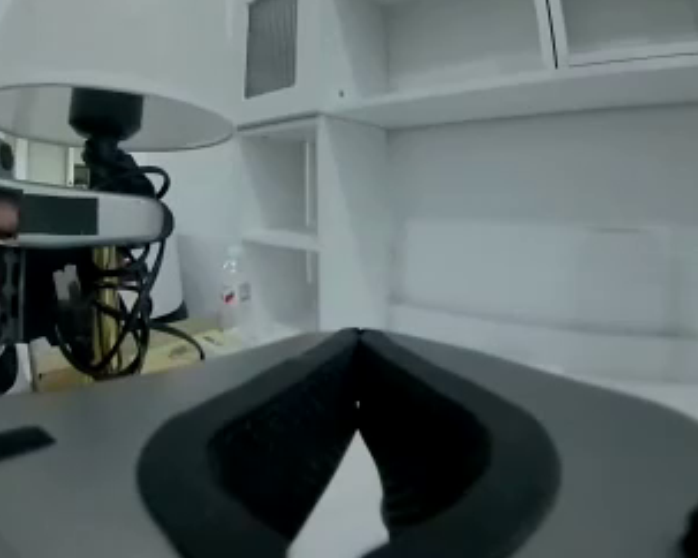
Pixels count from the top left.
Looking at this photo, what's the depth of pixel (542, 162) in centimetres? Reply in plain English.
60.8 cm.
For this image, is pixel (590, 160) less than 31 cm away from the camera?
no
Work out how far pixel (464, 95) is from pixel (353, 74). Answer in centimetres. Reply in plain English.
~29.0 cm
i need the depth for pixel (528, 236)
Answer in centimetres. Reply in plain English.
Estimated at 66.7 cm.
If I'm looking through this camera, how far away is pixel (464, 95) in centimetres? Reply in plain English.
It's 46.8 cm away.
